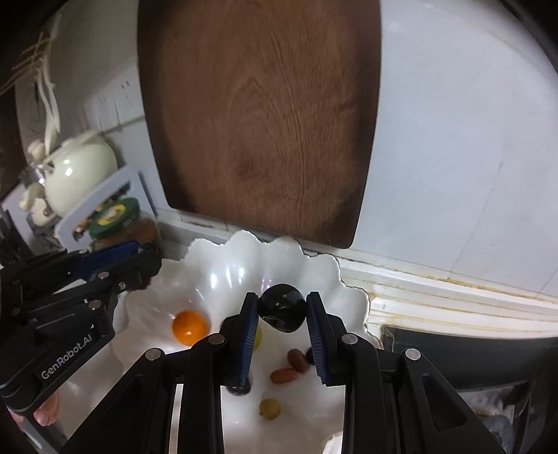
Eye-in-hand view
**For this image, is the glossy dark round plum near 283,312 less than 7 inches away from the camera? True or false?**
true

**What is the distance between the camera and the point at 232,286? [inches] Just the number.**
11.2

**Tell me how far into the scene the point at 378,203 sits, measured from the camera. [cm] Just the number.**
21.3

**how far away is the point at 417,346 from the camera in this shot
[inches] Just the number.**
8.4

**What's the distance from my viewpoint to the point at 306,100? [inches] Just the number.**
5.7

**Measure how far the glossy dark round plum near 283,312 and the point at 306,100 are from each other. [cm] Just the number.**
15.4

